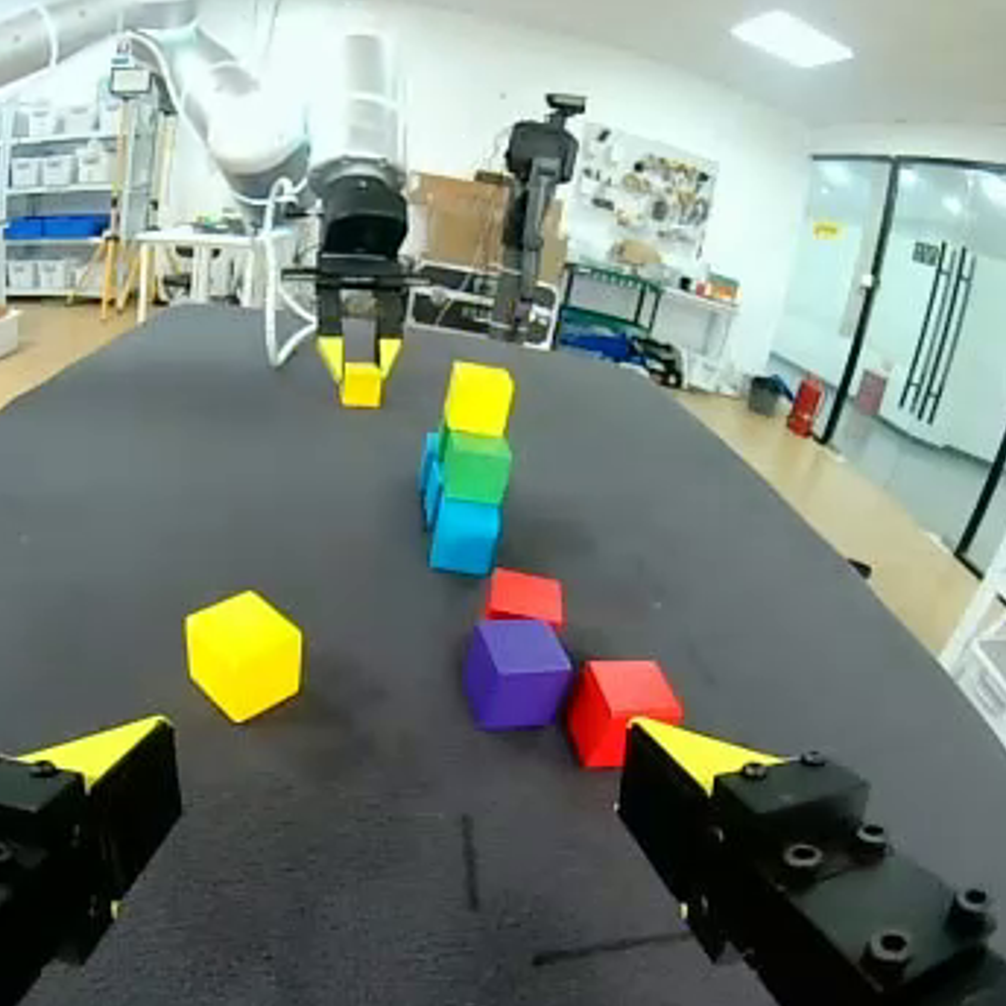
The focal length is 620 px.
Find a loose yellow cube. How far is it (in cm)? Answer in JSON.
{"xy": [244, 653], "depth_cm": 19.5}
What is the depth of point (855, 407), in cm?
373.1
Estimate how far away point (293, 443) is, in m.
0.427
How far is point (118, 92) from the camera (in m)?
3.022
